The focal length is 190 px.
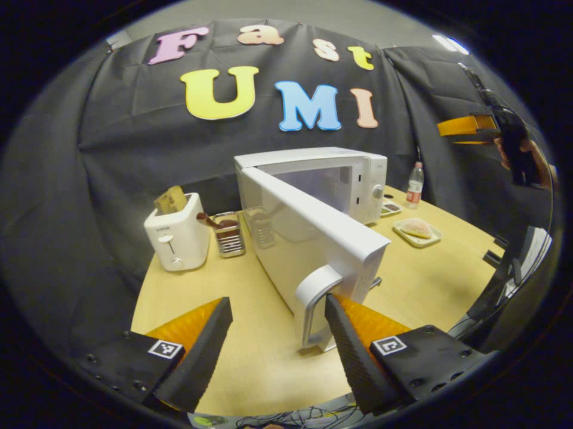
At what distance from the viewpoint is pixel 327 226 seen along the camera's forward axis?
165mm

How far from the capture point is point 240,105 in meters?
0.68

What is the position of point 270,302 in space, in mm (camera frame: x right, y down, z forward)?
(-31, 212, 361)

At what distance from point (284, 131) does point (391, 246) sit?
69.9 centimetres

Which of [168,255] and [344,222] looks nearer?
[344,222]

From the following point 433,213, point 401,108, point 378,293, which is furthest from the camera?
point 401,108

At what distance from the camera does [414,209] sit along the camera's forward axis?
73.9cm

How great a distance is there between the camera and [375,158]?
50.8 cm

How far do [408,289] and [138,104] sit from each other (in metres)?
1.16

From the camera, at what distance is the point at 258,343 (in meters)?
0.27

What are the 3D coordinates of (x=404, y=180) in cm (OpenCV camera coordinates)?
(84.3, -27.3, 114.9)

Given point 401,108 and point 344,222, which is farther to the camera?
point 401,108

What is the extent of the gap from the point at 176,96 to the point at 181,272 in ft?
2.52

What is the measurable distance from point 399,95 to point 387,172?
0.68 metres

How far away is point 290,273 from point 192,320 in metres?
0.19

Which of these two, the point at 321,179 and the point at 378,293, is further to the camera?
the point at 321,179

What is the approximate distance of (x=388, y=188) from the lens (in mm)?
993

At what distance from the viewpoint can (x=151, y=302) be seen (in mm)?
327

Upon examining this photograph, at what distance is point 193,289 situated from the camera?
38.7cm

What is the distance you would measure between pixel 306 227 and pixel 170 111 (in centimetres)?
77.8

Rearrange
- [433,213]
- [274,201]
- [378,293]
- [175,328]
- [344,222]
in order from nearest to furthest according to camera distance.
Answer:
[175,328] → [344,222] → [274,201] → [378,293] → [433,213]

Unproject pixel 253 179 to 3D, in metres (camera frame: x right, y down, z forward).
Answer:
(-0.061, -0.075, 0.344)

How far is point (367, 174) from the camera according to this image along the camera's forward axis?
0.54m
